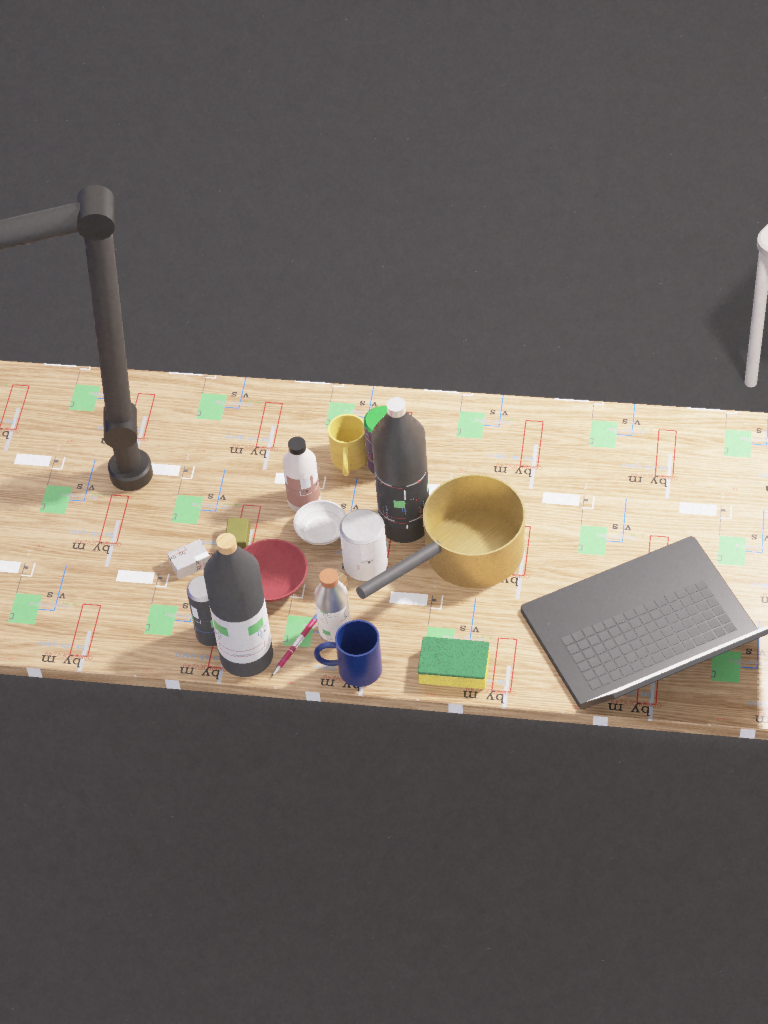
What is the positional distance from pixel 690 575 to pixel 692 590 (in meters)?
0.031

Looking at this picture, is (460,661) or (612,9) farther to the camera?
(612,9)

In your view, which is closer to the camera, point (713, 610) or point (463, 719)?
point (713, 610)

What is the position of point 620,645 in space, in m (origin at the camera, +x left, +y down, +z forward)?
(-0.383, 0.216, 3.682)

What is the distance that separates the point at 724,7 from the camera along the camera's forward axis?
5.982 metres

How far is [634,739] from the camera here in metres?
4.625

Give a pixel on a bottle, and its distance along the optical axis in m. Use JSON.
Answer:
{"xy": [238, 609], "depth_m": 3.548}

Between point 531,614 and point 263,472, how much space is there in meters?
0.559

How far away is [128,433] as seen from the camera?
12.568 feet

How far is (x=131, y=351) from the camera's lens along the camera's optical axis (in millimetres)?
5348

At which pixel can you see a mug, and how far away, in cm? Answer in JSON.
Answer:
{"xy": [347, 442], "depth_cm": 389.0}

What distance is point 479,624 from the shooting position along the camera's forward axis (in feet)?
12.259

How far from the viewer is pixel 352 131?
18.923 feet

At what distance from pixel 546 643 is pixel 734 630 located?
30.5 centimetres

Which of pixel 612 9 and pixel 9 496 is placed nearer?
pixel 9 496

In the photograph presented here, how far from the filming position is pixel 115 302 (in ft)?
11.814

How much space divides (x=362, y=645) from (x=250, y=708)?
1.065 meters

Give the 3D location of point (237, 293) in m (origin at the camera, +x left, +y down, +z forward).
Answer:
(0.351, -0.523, 5.444)

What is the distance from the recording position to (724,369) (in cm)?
521.7
